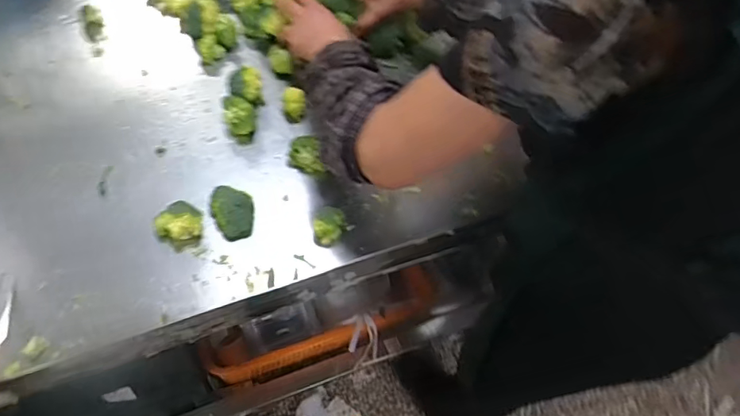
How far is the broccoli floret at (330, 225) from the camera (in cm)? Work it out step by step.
Endpoints: (329, 207), (329, 247)
Actual span ~ 5.4 cm
Span in the image = 247 - 207 = 40 px
Focal length ~ 510 px
Distance from the camera = focal length * actual span / span in the image = 510 * 5.4 / 40 = 68.8 cm
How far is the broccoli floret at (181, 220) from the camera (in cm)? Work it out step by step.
Endpoints: (154, 223), (203, 223)
Actual span ~ 6.5 cm
Span in the image = 203 - 154 = 49 px
Distance from the camera = focal length * actual span / span in the image = 510 * 6.5 / 49 = 67.7 cm
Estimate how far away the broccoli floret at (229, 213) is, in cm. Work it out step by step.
Endpoints: (229, 186), (229, 241)
Actual span ~ 7.5 cm
Span in the image = 241 - 186 = 55 px
Distance from the camera = focal length * actual span / span in the image = 510 * 7.5 / 55 = 69.5 cm
